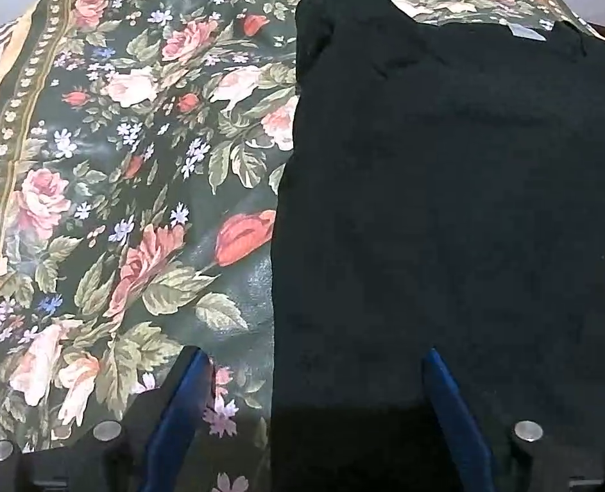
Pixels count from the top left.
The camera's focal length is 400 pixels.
**Question:** Determine whether pixel 281,78 is located at a distance greater than 10 cm from the camera.
A. Yes B. No
**Answer:** A

**Question:** How far into the scene is pixel 87,260, counting from the camera?
A. 42 cm B. 23 cm
**Answer:** B

**Question:** Which of pixel 359,174 and pixel 302,411 is at the front, depth-wise?
A. pixel 302,411 B. pixel 359,174
**Answer:** A

